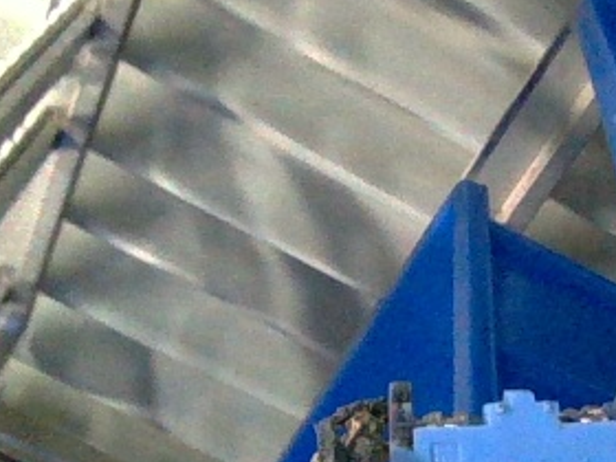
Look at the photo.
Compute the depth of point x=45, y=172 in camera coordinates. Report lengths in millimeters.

1199 mm

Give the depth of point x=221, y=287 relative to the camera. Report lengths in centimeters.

131 cm

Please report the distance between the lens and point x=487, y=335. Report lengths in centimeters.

44 cm

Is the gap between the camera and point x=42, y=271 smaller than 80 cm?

no

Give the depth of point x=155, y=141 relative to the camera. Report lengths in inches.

47 in

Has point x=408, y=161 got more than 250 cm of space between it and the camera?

no

